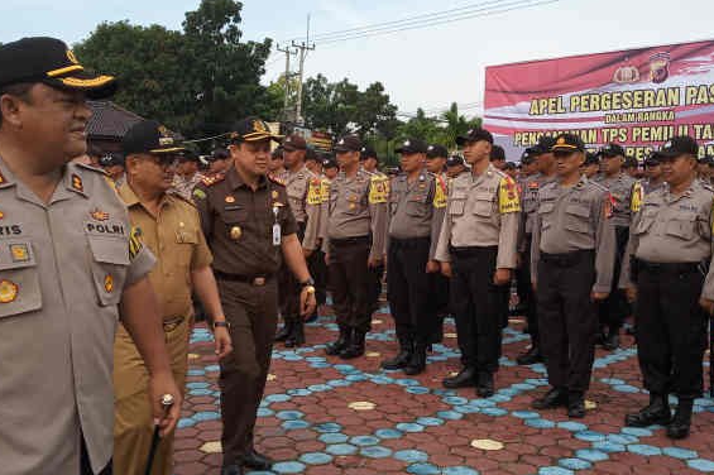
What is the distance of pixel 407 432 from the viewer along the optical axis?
183 inches

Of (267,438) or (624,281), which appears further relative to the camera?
(624,281)

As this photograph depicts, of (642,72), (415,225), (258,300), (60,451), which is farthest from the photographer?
(642,72)

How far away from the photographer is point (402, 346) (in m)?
6.47

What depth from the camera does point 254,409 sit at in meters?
3.89

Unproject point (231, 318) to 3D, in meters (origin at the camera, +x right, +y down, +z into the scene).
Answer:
(-0.74, 0.48, 3.84)

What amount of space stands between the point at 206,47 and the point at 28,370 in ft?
125

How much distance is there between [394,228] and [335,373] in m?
1.53

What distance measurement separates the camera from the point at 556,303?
17.5 ft

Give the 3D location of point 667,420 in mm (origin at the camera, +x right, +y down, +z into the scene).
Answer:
(2294, 1344, 4906)

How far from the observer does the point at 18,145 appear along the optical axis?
173cm

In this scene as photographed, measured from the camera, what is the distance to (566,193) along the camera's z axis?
526 centimetres

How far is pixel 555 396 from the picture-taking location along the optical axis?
17.2ft

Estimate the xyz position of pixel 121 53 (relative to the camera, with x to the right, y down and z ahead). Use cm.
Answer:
(-1508, -1179, 4084)

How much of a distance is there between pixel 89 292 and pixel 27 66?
622 mm

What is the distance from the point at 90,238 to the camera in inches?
70.4

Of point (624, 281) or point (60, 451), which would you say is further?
point (624, 281)

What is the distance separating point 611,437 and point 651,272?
1.22 meters

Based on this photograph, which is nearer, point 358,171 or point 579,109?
point 358,171

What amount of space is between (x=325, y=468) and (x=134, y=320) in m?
2.34

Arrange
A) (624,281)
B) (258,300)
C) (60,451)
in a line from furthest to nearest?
(624,281) → (258,300) → (60,451)

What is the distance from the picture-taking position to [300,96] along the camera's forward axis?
39993 millimetres

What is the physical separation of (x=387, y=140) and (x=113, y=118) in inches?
812
